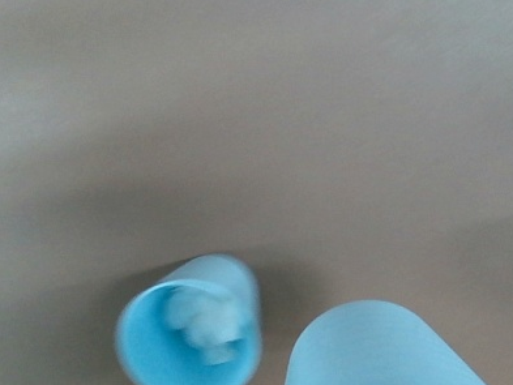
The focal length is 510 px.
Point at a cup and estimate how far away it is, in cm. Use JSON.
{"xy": [187, 333], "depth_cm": 32.4}
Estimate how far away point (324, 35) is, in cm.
30.9
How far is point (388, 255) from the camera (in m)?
0.349
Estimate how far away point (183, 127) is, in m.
0.325
